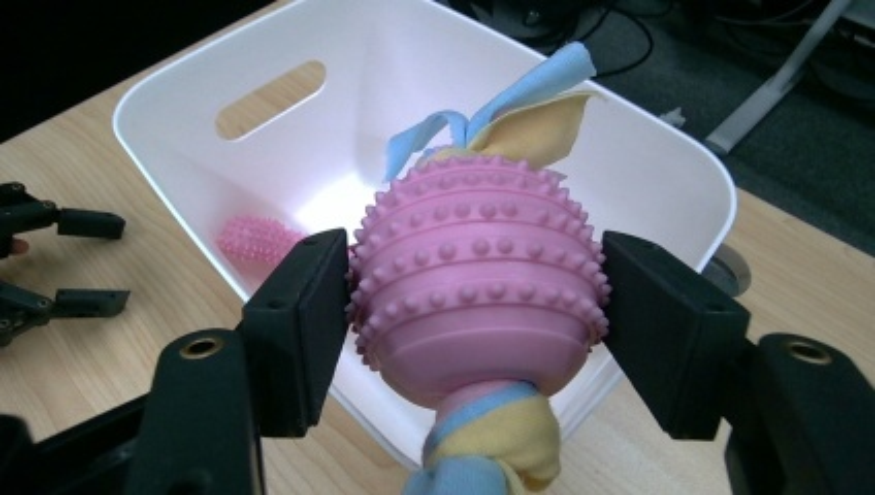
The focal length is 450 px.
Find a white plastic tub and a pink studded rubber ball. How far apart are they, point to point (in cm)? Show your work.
White plastic tub: at (413, 62), depth ≈ 30.6 cm
Pink studded rubber ball: at (481, 291), depth ≈ 7.6 cm
Offset in the image plane ≈ 13.6 cm
Depth offset = 30.6 − 7.6 = 23.0 cm
Distance = √(offset in the image plane² + depth offset²) = √(13.6² + 23.0²) = 26.7 cm
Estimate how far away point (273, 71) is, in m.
0.28
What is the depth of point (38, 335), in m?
0.32
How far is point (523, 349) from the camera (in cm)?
7.7
